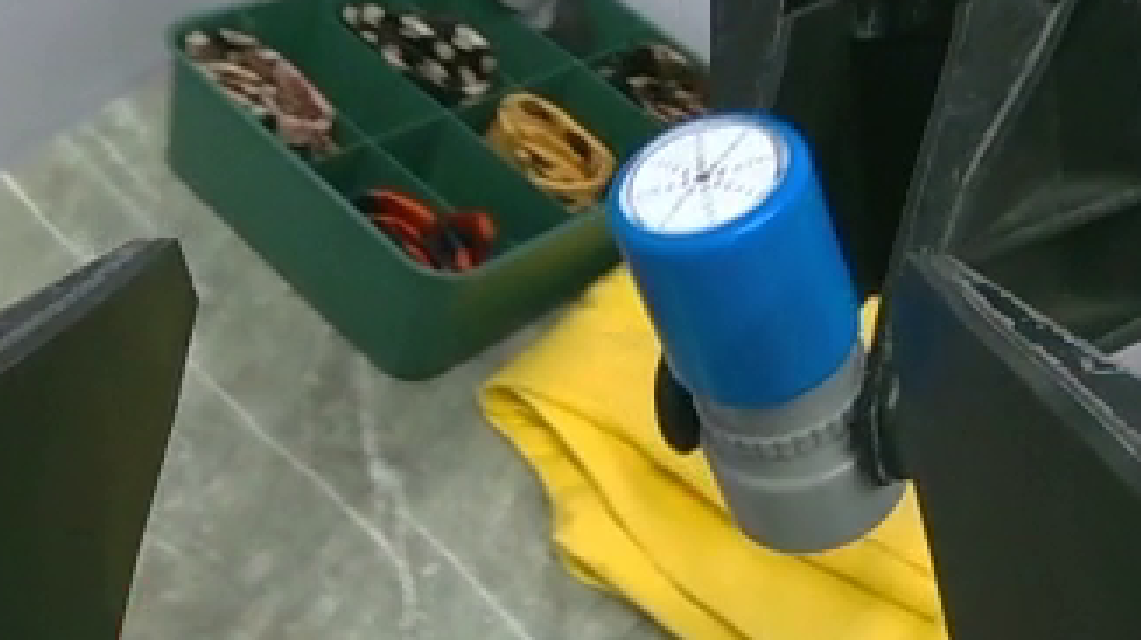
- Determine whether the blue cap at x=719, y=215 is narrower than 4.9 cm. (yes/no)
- Yes
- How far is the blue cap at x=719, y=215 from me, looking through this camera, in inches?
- 6.6 in from the camera.
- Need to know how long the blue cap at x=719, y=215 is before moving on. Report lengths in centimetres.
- 3.9 cm or so.
